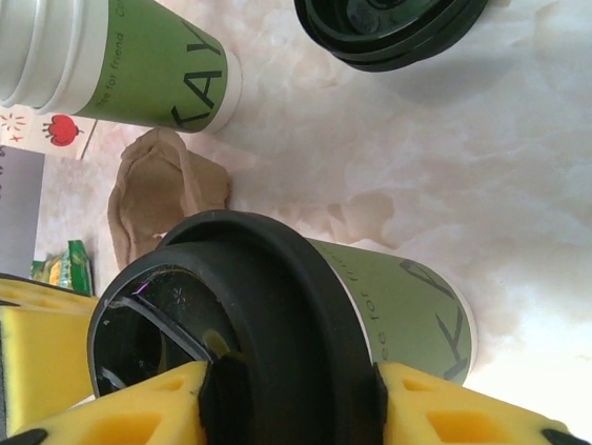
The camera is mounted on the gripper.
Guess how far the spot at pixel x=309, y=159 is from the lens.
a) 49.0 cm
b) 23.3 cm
b) 23.3 cm
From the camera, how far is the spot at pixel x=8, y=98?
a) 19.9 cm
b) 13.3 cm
a) 19.9 cm
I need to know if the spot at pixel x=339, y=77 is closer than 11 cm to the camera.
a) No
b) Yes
a) No
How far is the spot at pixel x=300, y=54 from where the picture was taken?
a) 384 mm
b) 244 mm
b) 244 mm
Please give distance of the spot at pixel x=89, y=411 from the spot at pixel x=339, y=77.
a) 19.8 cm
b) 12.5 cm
a) 19.8 cm
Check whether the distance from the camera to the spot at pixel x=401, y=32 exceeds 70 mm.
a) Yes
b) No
a) Yes
